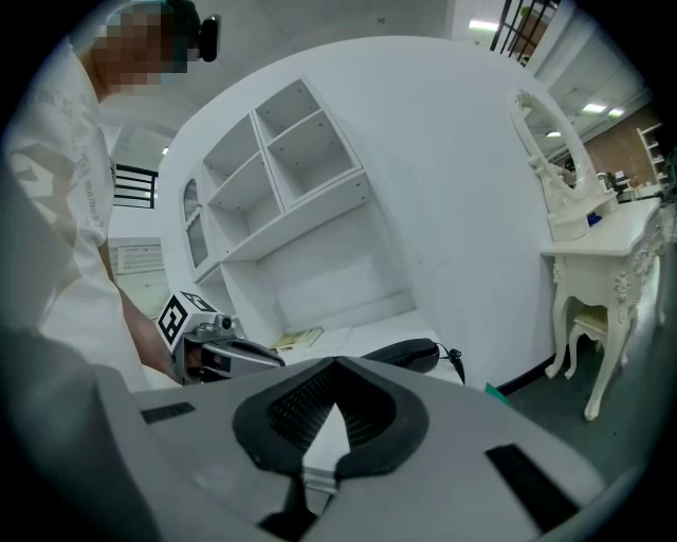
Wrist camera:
Between the spot at (379, 366) and the point @ (402, 356), how much farther out is the latter? Give it in cm.
20.0

how far away is the spot at (457, 342) from the camera in this shot
Give it in cm.
58.5

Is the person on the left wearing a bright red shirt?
No, it's white

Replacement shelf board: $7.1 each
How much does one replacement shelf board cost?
One replacement shelf board costs $7.1.

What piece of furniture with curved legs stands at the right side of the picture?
A white dressing table

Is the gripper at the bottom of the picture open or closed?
The gripper looks closed.

